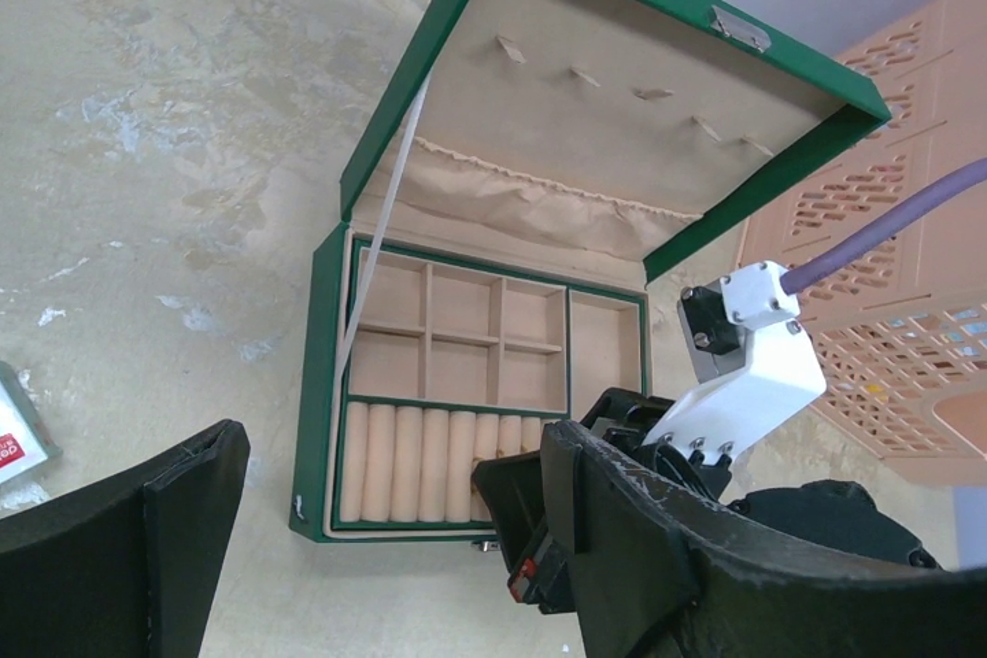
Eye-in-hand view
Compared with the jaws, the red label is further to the left in the image.
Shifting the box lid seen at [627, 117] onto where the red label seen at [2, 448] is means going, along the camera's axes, 29.1 cm to the left, 16.1 cm down and 3.6 cm back.
